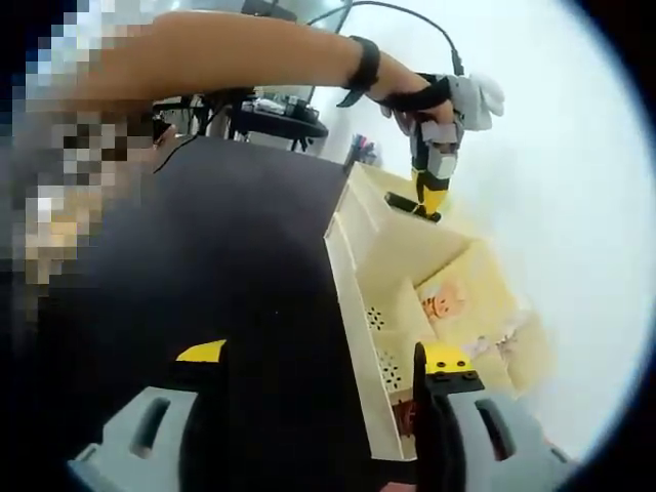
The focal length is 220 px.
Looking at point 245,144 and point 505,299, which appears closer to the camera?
point 505,299

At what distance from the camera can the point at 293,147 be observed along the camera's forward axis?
2.209 meters

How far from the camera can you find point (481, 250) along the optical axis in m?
0.226

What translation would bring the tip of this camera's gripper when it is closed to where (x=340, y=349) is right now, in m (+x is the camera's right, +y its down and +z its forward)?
(0.006, 0.065, 0.107)

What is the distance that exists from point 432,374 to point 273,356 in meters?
0.174

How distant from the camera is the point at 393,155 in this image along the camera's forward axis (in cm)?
60.6

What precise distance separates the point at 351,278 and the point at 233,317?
147mm

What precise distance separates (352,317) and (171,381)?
210 mm

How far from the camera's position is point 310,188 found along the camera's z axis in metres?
0.516

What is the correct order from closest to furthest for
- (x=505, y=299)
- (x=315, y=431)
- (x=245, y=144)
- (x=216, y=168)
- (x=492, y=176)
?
(x=315, y=431) → (x=505, y=299) → (x=492, y=176) → (x=216, y=168) → (x=245, y=144)

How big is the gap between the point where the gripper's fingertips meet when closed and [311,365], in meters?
0.112

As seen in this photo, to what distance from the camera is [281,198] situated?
435mm

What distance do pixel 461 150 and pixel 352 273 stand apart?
1.181ft

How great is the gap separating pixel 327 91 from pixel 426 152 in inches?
66.66

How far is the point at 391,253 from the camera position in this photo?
0.775ft

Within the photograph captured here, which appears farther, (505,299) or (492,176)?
(492,176)

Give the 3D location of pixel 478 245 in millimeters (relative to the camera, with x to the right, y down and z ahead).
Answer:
(199, -1, 234)

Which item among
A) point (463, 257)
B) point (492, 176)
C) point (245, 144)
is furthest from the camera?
point (245, 144)

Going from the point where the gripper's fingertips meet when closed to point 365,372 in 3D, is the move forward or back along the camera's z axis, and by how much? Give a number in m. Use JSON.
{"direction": "forward", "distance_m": 0.066}

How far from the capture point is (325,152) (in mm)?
1255

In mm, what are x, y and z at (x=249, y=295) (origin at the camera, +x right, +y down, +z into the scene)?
(-92, 59, 247)

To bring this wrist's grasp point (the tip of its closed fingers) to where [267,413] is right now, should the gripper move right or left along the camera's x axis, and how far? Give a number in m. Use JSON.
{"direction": "left", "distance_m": 0.066}

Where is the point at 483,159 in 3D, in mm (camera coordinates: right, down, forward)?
(300, -166, 309)

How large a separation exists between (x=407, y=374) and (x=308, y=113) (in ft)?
4.764

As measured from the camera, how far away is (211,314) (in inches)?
8.21

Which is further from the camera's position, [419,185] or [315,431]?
[419,185]

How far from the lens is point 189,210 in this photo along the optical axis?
12.27 inches
